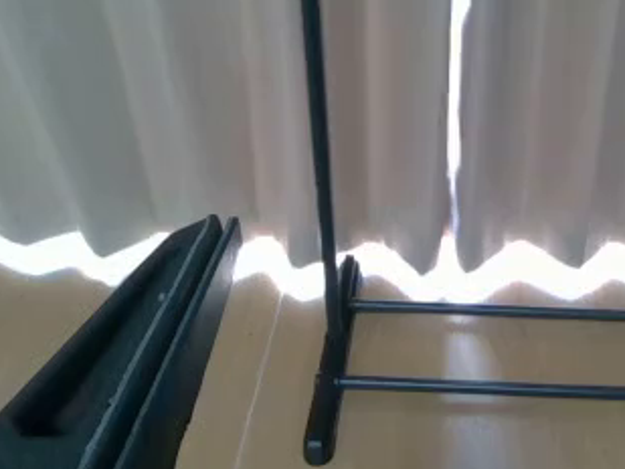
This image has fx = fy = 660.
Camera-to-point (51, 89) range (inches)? ~41.7 inches
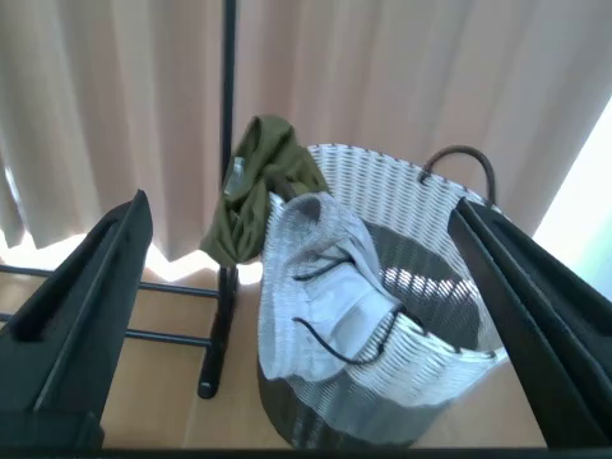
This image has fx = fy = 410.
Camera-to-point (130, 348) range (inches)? ~33.2 inches
